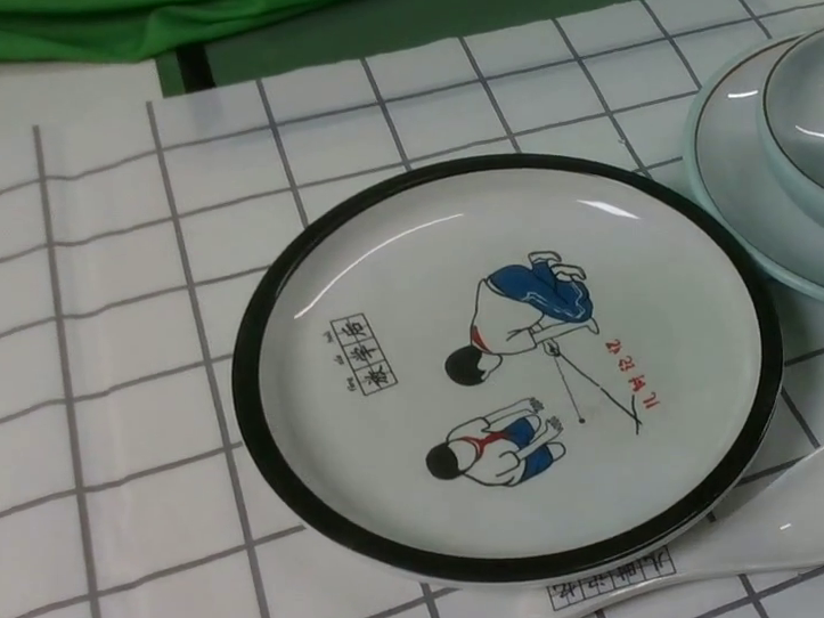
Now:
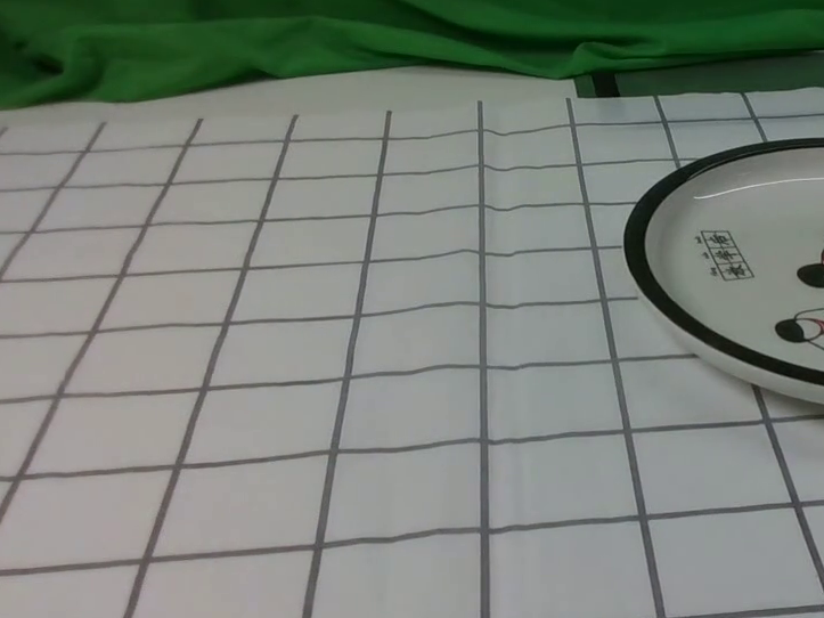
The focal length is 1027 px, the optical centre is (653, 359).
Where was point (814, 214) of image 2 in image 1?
[459, 265]
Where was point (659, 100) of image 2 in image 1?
[263, 87]
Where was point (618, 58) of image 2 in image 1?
[205, 24]
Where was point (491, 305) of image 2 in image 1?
[91, 487]
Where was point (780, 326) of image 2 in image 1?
[431, 457]
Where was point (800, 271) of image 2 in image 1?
[449, 363]
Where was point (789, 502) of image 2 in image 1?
out of view
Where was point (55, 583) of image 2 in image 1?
out of view
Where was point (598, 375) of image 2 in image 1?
[233, 573]
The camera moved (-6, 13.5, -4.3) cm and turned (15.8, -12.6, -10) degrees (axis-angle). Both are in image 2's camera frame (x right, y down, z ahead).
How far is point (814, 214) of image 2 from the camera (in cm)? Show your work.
In image 1: (459, 265)
Lens distortion: small
Corrected for the turn = (459, 265) rotated by (-15.8, 12.6, 10) degrees = (681, 537)
Shift in y = 537 − 214 = 323 px
Pixels from centre = 537 − 359 = 178 px
Depth = (focal length × move down − pixels from centre × move ahead) / shift = (1027 × 13.5 − 178 × (-4.3)) / 323 = (13864.5 − (-765.4)) / 323 = 14629.9 / 323 = 45.3 cm
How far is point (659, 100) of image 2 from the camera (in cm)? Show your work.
In image 1: (263, 87)
Lens distortion: small
Corrected for the turn = (263, 87) rotated by (-15.8, 12.6, 10) degrees = (539, 344)
Shift in y = 344 − 100 = 244 px
Pixels from centre = 344 − 359 = -15 px
Depth = (focal length × move down − pixels from centre × move ahead) / shift = (1027 × 13.5 − (-15) × (-4.3)) / 244 = (13864.5 − 64.5) / 244 = 13800 / 244 = 56.6 cm
